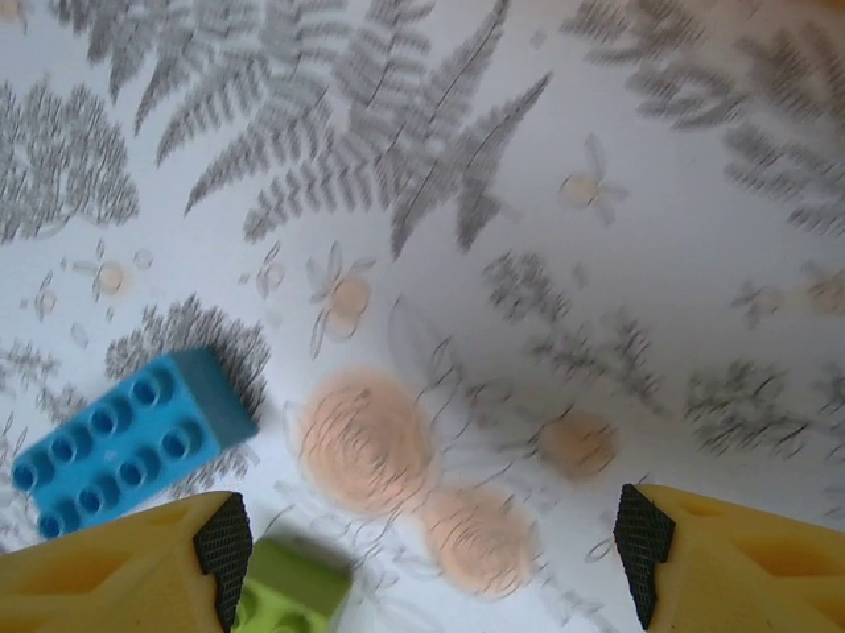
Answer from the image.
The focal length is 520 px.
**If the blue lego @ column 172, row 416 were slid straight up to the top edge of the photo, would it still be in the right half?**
no

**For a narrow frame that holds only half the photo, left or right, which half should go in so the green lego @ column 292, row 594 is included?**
left

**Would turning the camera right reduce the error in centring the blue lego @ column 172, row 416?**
no

